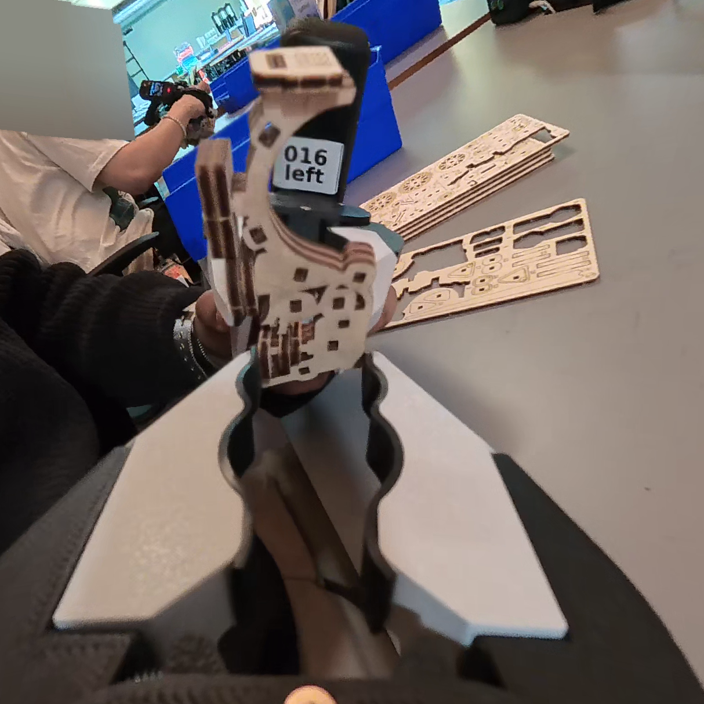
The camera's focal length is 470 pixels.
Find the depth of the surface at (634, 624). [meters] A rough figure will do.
0.06

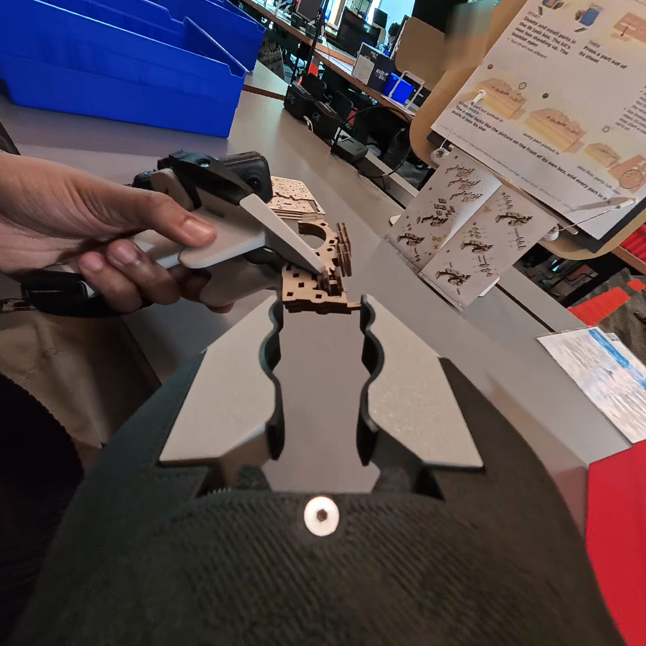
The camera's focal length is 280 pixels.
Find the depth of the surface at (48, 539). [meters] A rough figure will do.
0.14

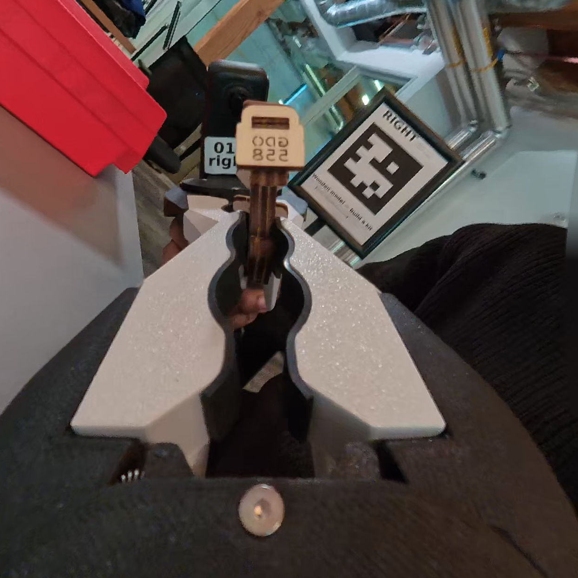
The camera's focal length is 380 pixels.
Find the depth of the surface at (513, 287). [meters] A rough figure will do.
0.30

